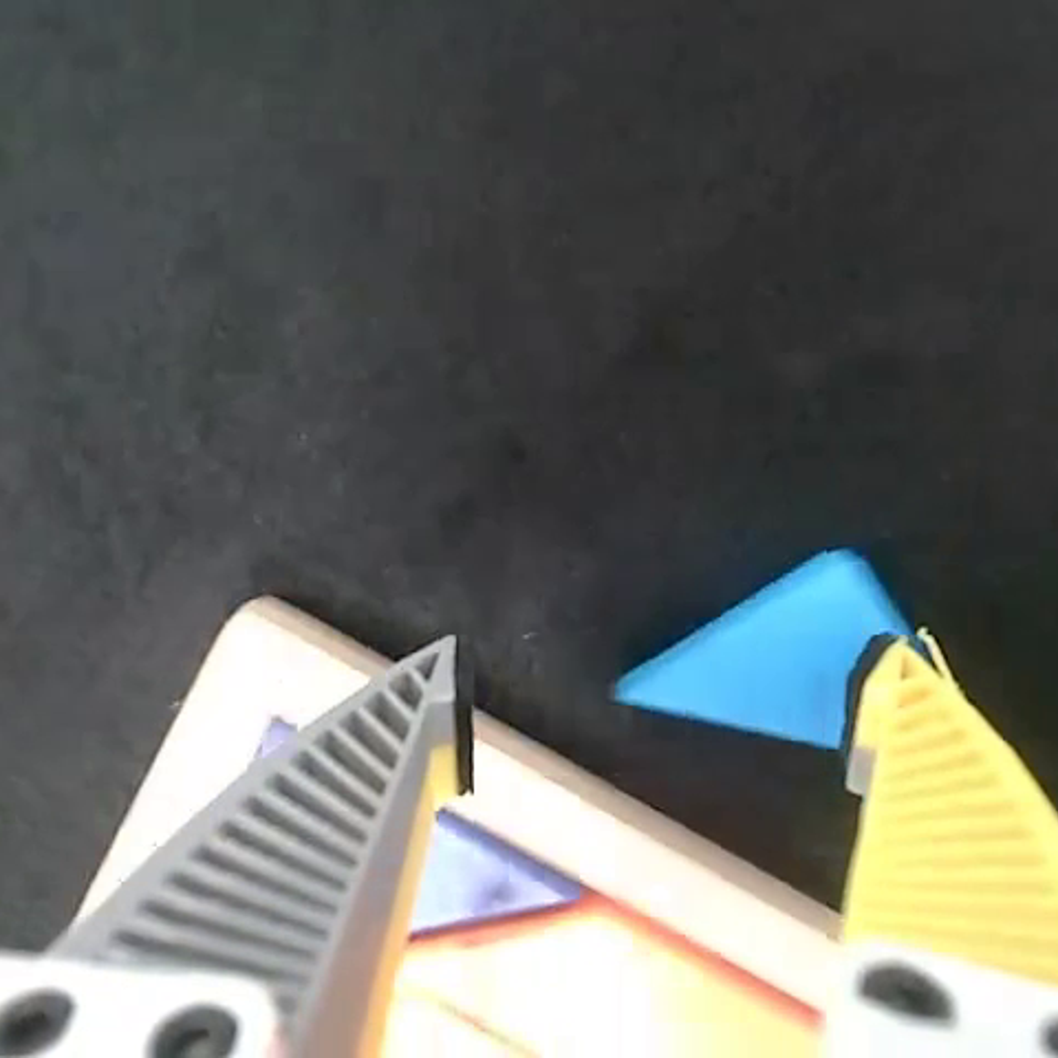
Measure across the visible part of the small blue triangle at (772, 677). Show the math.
Real size: about 2.2 cm
Edges: (729, 608), (816, 746)
Apparent size = sqrt((816 - 729)^2 + (746 - 608)^2) = 163 px
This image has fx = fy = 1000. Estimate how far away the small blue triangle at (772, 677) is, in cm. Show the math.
Distance from the camera = focal length * real size / apparent size = 1000 * 2.2 / 163 = 13.5 cm
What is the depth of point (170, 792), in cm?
14.7
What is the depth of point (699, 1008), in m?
0.142
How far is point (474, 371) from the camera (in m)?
0.131
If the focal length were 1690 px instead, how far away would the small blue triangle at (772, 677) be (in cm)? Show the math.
Distance from the camera = focal length * real size / apparent size = 1690 * 2.2 / 163 = 22.8 cm
